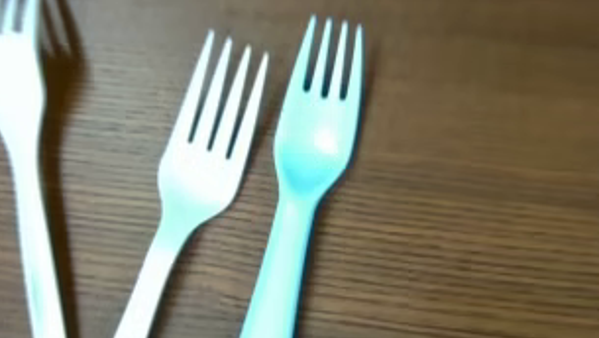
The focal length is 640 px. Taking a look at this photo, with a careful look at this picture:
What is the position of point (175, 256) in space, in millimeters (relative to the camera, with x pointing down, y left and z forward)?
(30, 41, 217)

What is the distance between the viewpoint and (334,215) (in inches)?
8.36

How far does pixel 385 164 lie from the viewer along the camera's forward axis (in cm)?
21.0

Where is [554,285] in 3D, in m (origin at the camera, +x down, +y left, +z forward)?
(0.038, -0.084, 0.202)

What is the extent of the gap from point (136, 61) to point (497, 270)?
14.0 cm

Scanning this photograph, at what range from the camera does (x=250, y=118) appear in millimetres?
211

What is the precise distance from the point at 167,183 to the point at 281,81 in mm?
51

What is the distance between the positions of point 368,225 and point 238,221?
0.044m

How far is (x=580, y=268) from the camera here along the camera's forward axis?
20.0cm

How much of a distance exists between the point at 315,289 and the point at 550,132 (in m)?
0.093

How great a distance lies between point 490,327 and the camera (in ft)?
0.672

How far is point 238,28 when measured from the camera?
217 mm

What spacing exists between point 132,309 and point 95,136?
6.0cm

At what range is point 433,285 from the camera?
20.8 cm

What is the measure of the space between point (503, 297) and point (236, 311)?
3.55 inches

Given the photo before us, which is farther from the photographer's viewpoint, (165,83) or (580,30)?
(165,83)

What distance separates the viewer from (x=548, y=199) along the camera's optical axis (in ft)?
0.663

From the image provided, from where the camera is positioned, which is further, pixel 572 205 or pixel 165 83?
pixel 165 83

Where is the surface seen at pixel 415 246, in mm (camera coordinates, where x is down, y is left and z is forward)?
(26, -39, 208)

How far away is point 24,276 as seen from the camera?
22.8 cm
